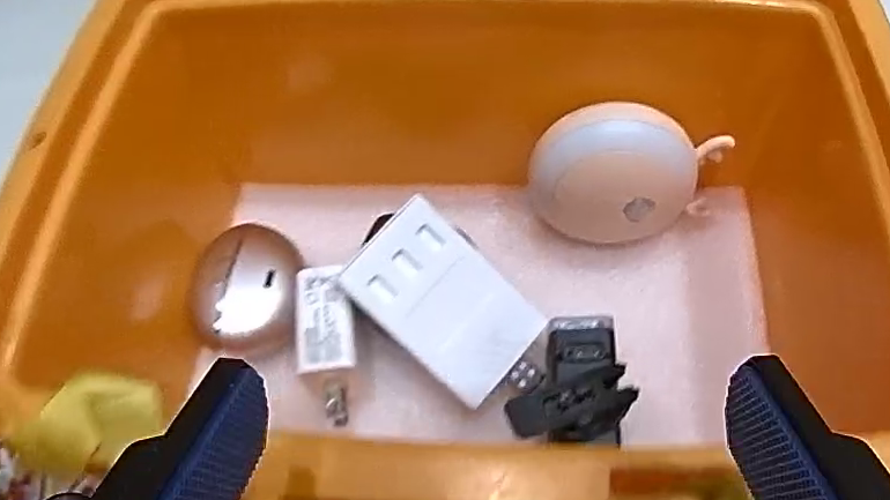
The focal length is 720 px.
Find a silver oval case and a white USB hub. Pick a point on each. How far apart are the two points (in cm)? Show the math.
Silver oval case: pixel (249, 288), depth ≈ 28.5 cm
White USB hub: pixel (445, 316), depth ≈ 27.3 cm
Difference in the image plane ≈ 8.4 cm
Depth difference = 28.5 − 27.3 = 1.2 cm
Distance = √(difference in the image plane² + depth difference²) = √(8.4² + 1.2²) = 8.5 cm
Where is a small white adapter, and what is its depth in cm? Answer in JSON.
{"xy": [324, 322], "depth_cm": 26.8}
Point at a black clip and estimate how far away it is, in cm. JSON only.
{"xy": [578, 380], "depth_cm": 25.6}
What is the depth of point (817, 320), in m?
0.241
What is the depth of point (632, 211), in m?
0.290
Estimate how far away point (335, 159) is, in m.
0.331
